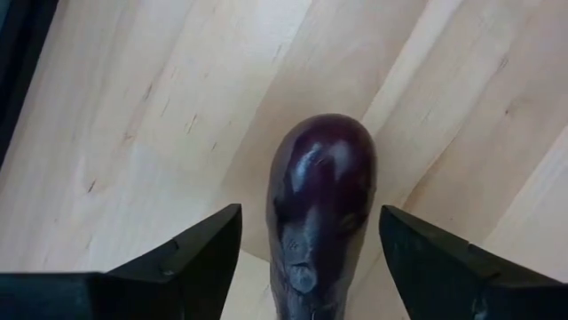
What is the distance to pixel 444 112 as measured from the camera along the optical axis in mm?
140

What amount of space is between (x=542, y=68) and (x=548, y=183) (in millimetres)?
60

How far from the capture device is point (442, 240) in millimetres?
74

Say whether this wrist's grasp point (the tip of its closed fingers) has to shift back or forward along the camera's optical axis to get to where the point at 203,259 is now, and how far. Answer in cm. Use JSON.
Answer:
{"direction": "back", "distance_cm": 4.3}

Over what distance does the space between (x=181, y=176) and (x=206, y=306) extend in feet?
0.279

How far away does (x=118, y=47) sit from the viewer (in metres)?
0.128

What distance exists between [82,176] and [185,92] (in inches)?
2.65

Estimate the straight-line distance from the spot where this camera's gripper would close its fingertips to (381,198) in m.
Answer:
0.055

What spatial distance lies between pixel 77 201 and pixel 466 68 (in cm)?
20.2

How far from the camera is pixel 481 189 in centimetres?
15.0

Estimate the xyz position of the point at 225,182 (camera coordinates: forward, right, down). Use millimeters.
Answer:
(144, -30, 10)

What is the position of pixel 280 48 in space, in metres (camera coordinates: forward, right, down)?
(0.131, -0.003, -0.052)

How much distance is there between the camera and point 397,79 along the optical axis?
0.447 ft

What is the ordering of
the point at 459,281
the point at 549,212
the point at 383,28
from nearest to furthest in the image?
the point at 459,281 → the point at 383,28 → the point at 549,212

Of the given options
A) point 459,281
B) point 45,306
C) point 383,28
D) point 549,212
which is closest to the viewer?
point 45,306

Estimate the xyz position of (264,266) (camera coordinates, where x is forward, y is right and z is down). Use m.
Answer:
(0.155, -0.012, 0.056)

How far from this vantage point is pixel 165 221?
147 millimetres

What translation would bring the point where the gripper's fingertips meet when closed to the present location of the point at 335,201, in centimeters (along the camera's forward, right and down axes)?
(-1.0, 0.7, -0.6)

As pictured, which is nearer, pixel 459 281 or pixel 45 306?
pixel 45 306

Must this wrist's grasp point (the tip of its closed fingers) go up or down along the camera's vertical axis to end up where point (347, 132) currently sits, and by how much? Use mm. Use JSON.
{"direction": "up", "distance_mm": 30}

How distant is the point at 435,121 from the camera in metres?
0.141

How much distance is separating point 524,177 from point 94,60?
0.720 feet

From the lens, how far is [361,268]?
0.157 metres

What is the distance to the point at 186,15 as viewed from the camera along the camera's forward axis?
4.98 inches

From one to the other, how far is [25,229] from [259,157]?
0.126 m

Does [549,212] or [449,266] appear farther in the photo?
[549,212]

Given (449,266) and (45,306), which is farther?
(449,266)
